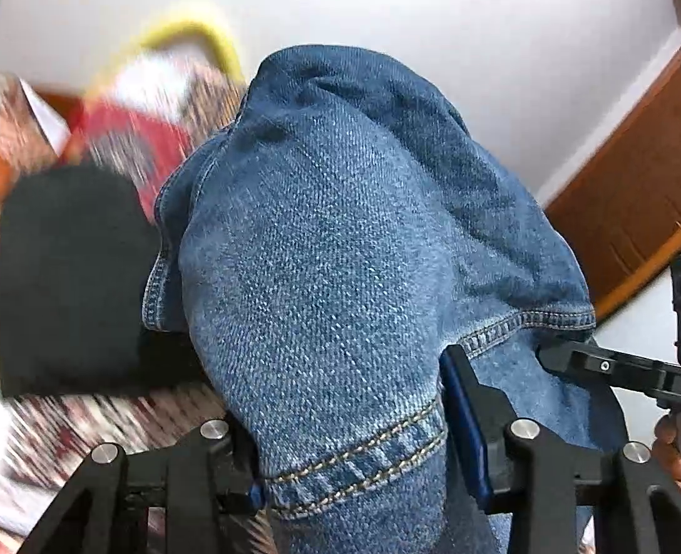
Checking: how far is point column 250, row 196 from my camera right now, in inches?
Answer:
4.1
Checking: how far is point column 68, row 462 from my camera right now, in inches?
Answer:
9.0
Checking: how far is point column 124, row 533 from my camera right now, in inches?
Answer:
2.1
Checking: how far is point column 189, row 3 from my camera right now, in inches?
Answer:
38.5
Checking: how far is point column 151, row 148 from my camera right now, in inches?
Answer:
18.5
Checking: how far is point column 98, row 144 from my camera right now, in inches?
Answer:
16.5
